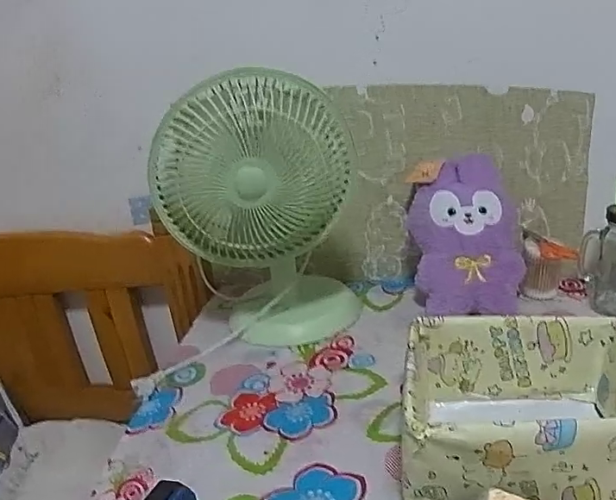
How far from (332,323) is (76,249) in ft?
1.471

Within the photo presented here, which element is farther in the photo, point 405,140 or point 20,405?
point 20,405

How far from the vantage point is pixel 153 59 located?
723 mm

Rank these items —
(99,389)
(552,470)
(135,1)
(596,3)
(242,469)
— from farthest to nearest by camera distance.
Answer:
1. (99,389)
2. (135,1)
3. (596,3)
4. (242,469)
5. (552,470)

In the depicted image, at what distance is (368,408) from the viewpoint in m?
0.503

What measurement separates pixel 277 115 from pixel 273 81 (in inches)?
1.35

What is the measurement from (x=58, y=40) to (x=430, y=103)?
0.580 m

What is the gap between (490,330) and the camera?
1.467ft

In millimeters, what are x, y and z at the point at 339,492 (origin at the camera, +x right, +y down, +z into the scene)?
(21, 197, 402)

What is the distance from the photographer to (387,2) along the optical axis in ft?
2.140

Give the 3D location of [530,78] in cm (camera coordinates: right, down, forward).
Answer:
(28.8, -24.5, 65.3)

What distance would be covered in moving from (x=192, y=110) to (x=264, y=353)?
0.291 meters

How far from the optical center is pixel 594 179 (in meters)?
0.682

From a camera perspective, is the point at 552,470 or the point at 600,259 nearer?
the point at 552,470

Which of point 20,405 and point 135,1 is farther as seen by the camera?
point 20,405

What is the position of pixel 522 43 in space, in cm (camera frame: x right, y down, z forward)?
(27.2, -28.9, 63.8)

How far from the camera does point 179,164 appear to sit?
0.535 meters

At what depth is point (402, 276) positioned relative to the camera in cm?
78.2

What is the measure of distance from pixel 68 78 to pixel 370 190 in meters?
0.508

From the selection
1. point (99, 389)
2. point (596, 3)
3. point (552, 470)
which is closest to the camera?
point (552, 470)

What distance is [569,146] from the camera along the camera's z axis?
2.213 feet

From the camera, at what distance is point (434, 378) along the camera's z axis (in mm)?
471

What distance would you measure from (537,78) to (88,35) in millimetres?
655
